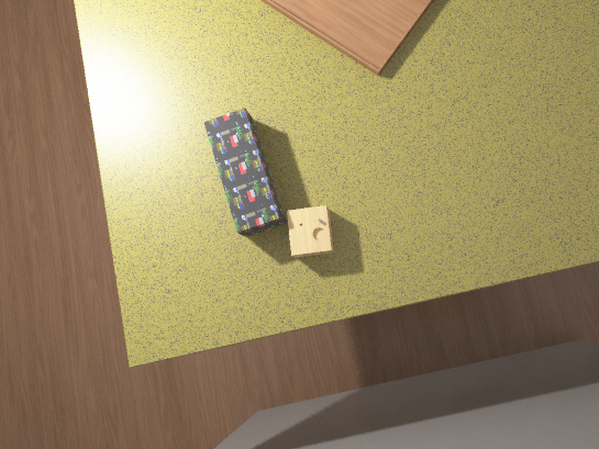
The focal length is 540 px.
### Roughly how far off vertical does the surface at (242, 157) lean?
About 90 deg.

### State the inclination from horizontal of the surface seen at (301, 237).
About 0 deg.

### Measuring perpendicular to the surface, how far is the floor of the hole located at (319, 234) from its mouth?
About 0.5 cm.

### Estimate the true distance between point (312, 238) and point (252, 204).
About 11.5 cm.

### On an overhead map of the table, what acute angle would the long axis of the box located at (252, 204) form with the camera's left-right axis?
About 72 deg.

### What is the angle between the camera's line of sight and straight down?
About 12 deg.

